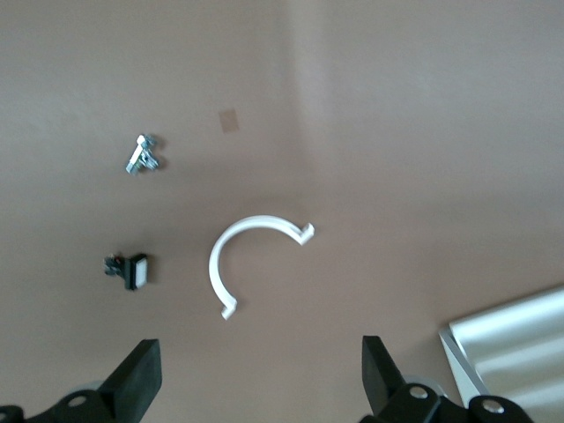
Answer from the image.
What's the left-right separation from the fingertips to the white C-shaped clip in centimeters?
3.3 cm to the right
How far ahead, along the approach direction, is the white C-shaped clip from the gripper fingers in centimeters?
33.4 cm
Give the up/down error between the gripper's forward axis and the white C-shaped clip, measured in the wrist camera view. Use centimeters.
0.3 cm up
